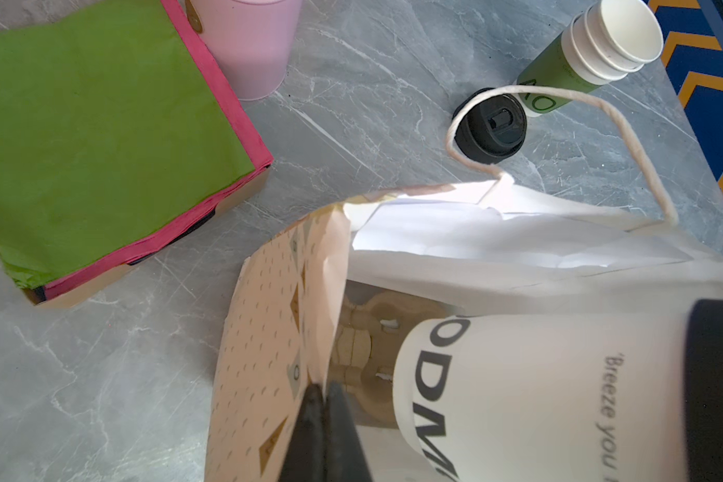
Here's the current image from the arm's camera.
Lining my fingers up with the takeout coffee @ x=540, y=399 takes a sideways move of 2.6 inches to the right.
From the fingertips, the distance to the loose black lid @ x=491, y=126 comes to 16.7 inches.
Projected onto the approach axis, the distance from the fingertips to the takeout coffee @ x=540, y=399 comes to 0.3 inches.
